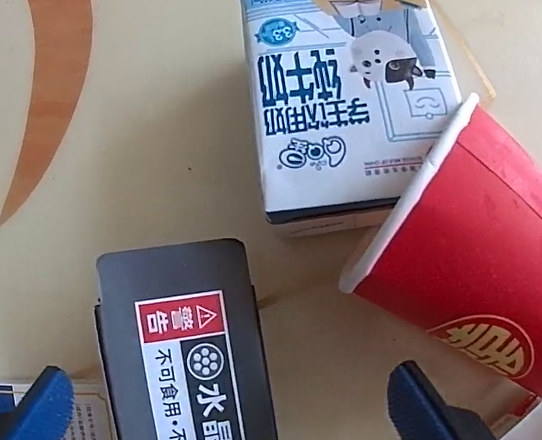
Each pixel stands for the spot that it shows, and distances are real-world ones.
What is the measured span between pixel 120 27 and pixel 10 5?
9.0 cm

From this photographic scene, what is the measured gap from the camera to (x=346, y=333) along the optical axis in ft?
0.514

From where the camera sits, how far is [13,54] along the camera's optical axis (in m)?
0.197

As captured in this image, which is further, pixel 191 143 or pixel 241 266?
pixel 191 143

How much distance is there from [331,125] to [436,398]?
0.256ft

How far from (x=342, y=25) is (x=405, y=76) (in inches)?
1.04

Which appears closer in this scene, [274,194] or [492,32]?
[274,194]

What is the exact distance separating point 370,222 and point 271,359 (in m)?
0.062

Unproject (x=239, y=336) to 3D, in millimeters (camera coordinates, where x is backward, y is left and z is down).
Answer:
(-134, 10, 37)

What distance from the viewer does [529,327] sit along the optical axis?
0.101 metres

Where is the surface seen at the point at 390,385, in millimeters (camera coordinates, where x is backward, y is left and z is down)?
(-111, -33, 45)

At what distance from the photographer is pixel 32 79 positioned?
19.2cm

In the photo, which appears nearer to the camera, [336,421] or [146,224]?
[336,421]

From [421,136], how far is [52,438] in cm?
12.7

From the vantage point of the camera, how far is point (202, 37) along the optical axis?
183 mm

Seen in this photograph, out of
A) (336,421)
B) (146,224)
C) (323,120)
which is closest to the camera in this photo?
(323,120)

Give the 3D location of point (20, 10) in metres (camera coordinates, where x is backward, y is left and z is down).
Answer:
(-0.202, 0.141, -0.126)

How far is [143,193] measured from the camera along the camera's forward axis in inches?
6.85

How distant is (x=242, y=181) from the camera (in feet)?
0.557

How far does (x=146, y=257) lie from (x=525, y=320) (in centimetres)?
11.2

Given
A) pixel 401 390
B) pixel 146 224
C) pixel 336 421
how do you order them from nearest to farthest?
pixel 401 390 < pixel 336 421 < pixel 146 224

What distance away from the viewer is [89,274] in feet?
0.561

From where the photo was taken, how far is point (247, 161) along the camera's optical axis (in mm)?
171
